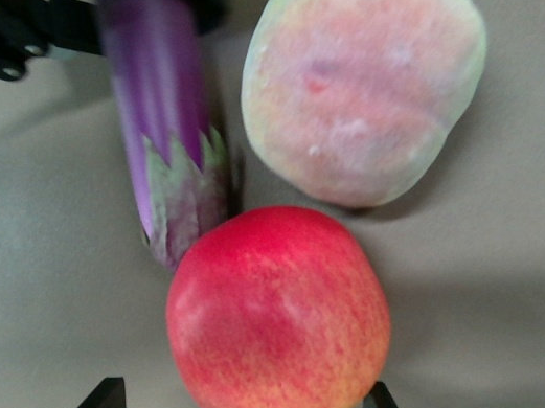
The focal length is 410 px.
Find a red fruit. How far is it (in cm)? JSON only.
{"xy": [277, 318], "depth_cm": 11.5}
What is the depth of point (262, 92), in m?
0.111
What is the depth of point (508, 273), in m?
0.155
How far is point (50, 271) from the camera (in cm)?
21.7
